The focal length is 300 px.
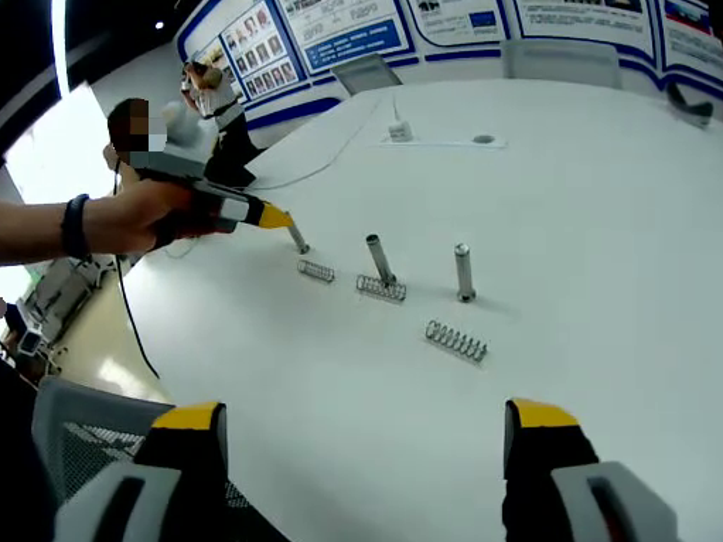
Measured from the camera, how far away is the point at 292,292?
0.337 m

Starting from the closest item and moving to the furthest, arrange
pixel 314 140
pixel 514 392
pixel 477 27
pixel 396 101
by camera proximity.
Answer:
pixel 514 392 < pixel 314 140 < pixel 396 101 < pixel 477 27

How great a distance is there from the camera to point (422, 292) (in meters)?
0.275

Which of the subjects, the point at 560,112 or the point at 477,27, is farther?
the point at 477,27

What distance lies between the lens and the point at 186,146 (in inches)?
9.27

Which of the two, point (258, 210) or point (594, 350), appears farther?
point (258, 210)

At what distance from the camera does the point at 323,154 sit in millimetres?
643

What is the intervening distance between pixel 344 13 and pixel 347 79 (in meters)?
1.170

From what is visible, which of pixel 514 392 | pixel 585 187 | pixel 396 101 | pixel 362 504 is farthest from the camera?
pixel 396 101

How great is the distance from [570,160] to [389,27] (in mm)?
2201

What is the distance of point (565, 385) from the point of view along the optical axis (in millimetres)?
166

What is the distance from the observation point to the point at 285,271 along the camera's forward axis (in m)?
0.370

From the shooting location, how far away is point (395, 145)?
0.552m

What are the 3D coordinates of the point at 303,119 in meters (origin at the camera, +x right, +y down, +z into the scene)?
(-0.656, -1.693, 2.997)

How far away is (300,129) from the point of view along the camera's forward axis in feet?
3.039

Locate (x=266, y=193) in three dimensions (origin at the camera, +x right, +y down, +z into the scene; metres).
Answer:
(-0.199, -0.162, 0.588)

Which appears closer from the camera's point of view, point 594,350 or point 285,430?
point 594,350

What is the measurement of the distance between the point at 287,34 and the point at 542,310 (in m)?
3.174

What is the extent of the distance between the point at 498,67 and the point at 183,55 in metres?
4.406

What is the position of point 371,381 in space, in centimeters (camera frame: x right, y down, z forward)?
(0.8, 8.8, 22.8)

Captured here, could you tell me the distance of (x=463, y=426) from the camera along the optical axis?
0.177 meters

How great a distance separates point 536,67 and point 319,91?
2.423 meters

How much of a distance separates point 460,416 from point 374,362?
8.5 cm
